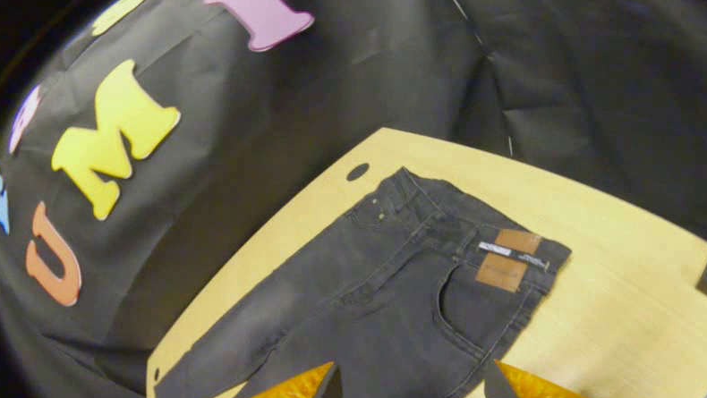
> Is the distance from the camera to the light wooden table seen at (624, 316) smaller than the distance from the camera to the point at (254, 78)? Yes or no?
yes
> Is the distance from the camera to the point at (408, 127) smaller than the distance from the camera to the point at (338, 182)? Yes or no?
no
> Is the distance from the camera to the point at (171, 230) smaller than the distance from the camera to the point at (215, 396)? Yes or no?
no
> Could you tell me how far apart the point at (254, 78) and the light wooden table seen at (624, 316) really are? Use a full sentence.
The light wooden table seen at (624, 316) lies at a distance from the point at (254, 78) of about 67.8 cm.
